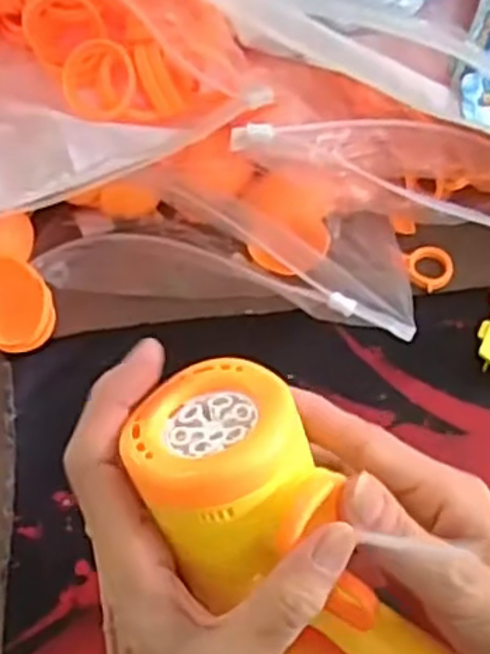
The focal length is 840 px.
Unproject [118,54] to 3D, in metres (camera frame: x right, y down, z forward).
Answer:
(-0.056, -0.122, 0.418)

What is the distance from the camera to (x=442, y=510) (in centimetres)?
28.5

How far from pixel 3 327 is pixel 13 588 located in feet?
0.424

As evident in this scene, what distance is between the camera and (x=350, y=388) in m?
0.423

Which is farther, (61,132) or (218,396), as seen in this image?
(61,132)

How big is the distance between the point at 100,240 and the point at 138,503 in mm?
222

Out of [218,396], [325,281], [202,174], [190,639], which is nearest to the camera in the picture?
[190,639]

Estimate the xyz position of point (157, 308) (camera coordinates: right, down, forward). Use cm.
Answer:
(-4.5, -0.8, 45.4)

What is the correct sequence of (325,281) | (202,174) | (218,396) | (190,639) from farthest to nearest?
(202,174)
(325,281)
(218,396)
(190,639)

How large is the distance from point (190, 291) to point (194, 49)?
11.3 centimetres

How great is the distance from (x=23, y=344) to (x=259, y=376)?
18.6cm

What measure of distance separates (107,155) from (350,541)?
0.242 metres

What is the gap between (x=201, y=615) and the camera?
0.263 meters

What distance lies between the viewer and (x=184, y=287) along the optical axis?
45.1 cm

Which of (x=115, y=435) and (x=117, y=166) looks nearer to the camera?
(x=115, y=435)

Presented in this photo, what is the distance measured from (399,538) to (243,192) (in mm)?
246

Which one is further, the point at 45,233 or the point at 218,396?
the point at 45,233

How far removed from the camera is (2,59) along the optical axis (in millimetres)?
456

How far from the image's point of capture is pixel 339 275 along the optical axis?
41.4 cm

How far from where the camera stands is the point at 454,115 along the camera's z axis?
0.424 metres

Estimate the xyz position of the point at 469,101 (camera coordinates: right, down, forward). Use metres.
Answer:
(0.112, -0.109, 0.426)

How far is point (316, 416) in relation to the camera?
0.295 metres

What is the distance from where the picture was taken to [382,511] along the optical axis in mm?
263
